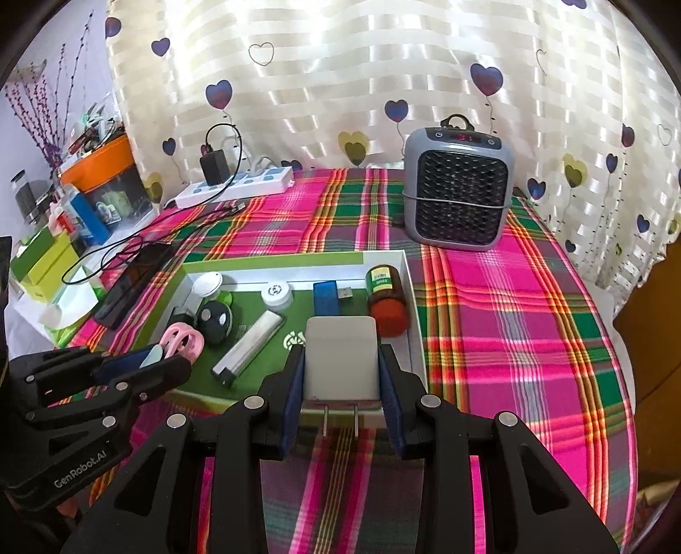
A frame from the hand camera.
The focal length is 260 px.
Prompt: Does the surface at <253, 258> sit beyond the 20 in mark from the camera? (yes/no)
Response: no

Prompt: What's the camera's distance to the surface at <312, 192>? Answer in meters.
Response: About 0.424 m.

